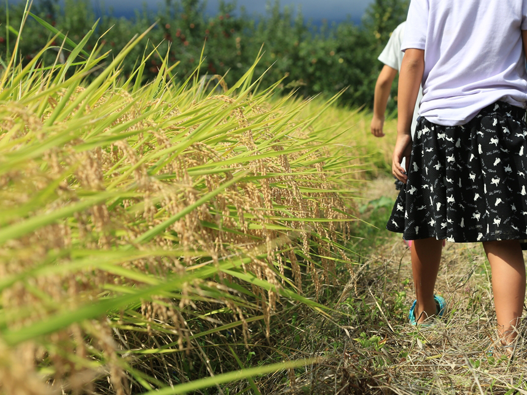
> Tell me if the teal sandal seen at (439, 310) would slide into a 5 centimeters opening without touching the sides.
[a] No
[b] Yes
a
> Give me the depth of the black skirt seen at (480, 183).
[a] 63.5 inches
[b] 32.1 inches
a
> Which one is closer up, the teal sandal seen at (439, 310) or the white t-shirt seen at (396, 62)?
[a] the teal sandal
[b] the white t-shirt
a
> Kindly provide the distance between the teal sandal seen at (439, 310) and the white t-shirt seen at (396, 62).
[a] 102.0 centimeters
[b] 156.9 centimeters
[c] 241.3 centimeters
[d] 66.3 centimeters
a
